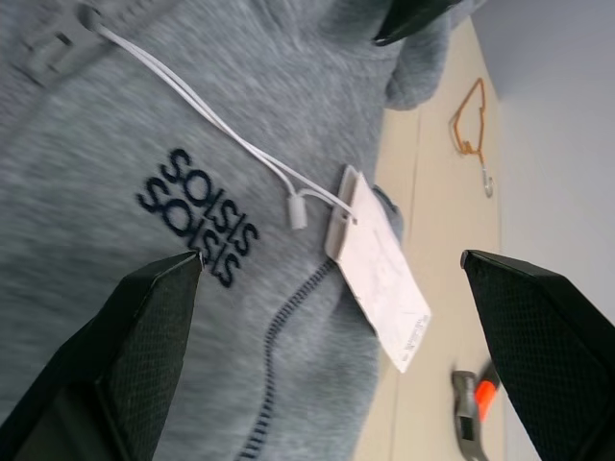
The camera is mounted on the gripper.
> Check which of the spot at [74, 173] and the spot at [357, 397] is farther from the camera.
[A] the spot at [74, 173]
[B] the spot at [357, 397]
B
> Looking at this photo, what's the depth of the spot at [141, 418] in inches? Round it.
3 inches
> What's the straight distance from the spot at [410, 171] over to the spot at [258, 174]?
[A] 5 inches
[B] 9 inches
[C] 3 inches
B
